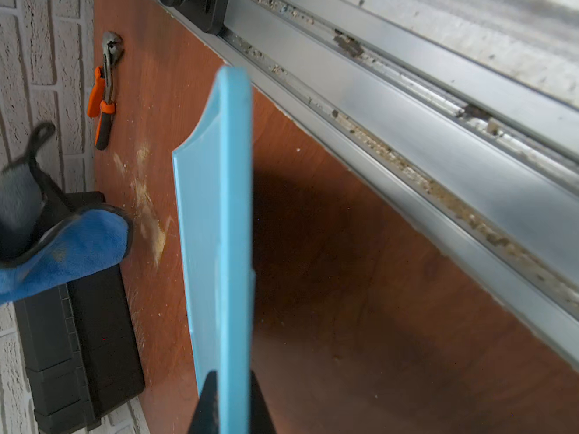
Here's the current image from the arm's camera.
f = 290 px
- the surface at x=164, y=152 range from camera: 32.7 cm.
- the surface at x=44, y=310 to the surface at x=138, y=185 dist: 27.6 cm.
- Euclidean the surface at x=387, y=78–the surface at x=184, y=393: 44.5 cm.
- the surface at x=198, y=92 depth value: 25.4 cm.
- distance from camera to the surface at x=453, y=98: 13.3 cm.
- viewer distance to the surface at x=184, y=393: 41.1 cm.
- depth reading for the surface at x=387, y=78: 15.0 cm.
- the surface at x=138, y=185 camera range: 41.2 cm.
